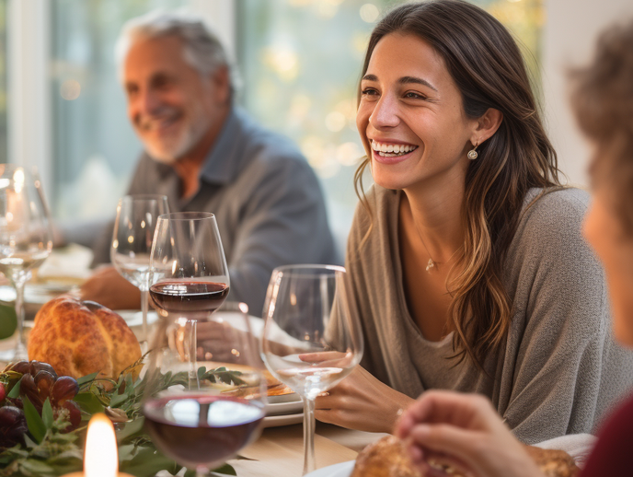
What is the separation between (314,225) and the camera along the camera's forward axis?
292 centimetres

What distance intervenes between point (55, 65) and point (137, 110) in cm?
227

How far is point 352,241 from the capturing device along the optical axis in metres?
1.89

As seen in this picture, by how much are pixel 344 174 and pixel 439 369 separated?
2.78m

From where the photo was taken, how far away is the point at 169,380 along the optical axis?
2.64ft

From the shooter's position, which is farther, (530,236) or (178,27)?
(178,27)

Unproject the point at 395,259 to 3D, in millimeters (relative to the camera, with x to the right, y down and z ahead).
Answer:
(155, 41, 1784)

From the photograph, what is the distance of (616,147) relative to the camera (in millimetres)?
674

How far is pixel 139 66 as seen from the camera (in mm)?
3257

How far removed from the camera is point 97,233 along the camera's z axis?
3.32 m

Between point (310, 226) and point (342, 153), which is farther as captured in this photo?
point (342, 153)

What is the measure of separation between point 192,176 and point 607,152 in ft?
8.71

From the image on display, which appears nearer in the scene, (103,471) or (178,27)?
(103,471)

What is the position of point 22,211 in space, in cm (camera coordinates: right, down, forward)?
(-51, -5, 158)

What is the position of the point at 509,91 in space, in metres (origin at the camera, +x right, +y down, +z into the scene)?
(0.36, -0.27, 1.68)

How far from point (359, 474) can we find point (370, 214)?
3.19 ft

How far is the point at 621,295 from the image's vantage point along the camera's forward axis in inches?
28.3

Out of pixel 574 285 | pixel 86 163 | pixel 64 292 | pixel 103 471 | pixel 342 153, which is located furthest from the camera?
pixel 86 163

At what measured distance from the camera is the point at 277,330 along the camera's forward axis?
3.19ft

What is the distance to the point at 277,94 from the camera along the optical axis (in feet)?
15.7

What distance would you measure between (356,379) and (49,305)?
49 cm

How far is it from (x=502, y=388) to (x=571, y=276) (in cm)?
23

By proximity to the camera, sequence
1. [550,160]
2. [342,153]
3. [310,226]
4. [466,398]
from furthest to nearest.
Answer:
[342,153], [310,226], [550,160], [466,398]
